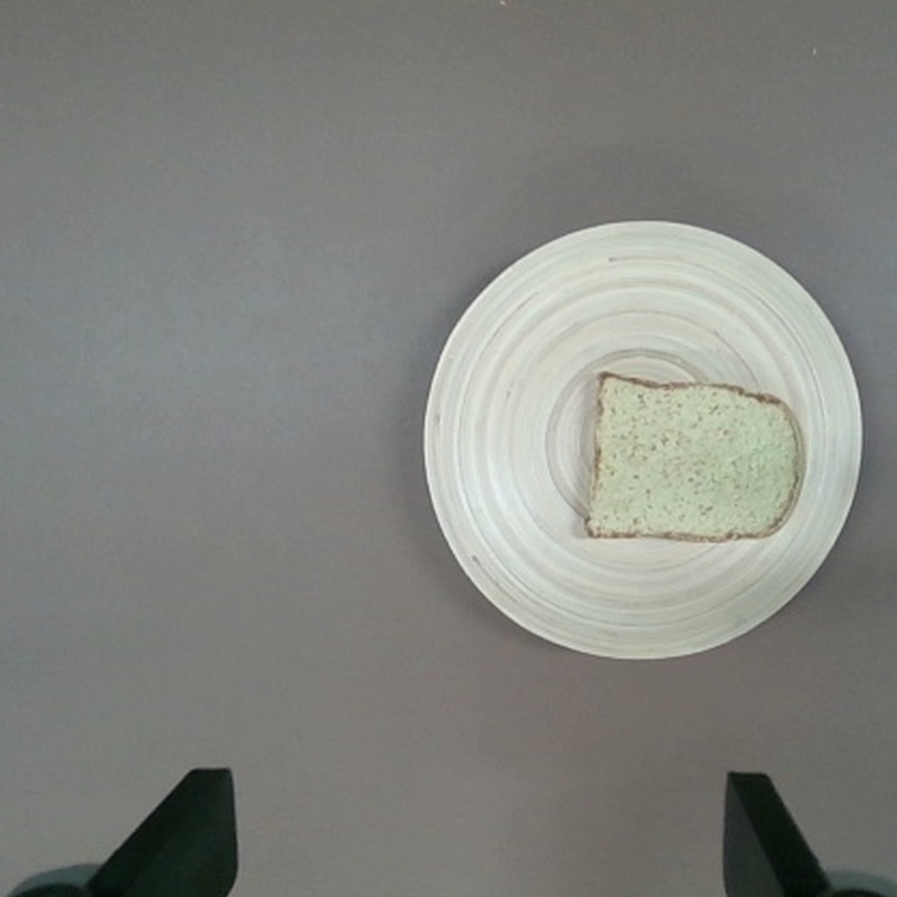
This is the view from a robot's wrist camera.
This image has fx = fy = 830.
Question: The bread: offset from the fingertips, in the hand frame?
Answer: 13 centimeters to the right, 6 centimeters up, 42 centimeters forward

